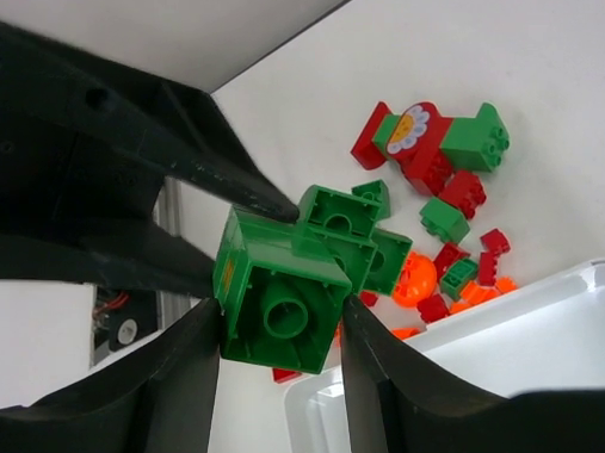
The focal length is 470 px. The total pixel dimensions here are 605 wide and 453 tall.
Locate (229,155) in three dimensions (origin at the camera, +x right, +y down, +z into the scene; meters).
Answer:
(-0.028, -0.027, 0.182)

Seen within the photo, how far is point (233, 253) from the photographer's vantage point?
0.154 meters

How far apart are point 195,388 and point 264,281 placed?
0.149ft

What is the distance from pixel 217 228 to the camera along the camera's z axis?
0.563 metres

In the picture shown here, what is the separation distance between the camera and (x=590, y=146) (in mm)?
383

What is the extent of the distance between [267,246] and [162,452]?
79 millimetres

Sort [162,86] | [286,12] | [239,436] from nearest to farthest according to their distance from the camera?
[162,86], [239,436], [286,12]

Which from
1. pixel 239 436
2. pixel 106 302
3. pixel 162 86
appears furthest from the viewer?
pixel 106 302

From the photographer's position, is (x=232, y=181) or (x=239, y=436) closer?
(x=232, y=181)

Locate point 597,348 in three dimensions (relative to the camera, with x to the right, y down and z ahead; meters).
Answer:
(0.198, 0.082, 0.313)

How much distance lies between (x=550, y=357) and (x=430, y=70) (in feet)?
1.036

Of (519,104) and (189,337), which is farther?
(519,104)

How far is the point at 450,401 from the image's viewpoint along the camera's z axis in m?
0.068

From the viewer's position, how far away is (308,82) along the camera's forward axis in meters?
0.598

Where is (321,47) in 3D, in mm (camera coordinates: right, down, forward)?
(24, -231, 616)

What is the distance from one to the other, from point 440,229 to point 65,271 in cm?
29.3

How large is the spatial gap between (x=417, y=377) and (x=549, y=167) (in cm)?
37.0

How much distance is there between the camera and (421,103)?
0.439 metres

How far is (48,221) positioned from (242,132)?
1.470 ft

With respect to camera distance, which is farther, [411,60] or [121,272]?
[411,60]

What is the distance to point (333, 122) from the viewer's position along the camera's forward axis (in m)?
0.544

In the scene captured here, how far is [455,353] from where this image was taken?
35.8 cm

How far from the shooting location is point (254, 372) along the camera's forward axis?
446 mm
